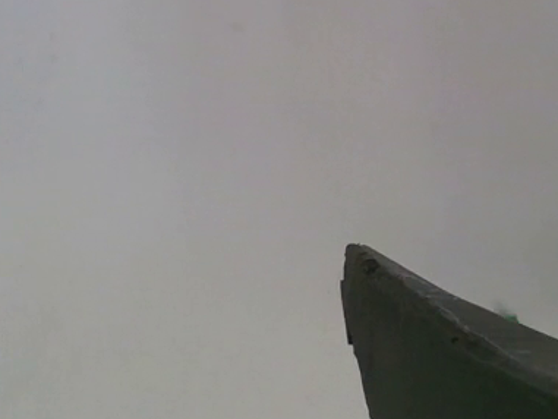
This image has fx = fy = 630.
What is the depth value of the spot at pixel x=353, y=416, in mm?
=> About 445 mm.
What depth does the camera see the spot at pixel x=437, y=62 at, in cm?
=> About 60.3 cm.
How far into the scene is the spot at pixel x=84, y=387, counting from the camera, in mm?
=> About 375 mm.
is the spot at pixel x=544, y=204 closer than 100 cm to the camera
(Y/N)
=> Y.
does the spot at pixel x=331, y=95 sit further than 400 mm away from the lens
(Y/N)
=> Y.
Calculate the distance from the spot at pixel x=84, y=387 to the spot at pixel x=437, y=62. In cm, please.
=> About 42.4 cm.
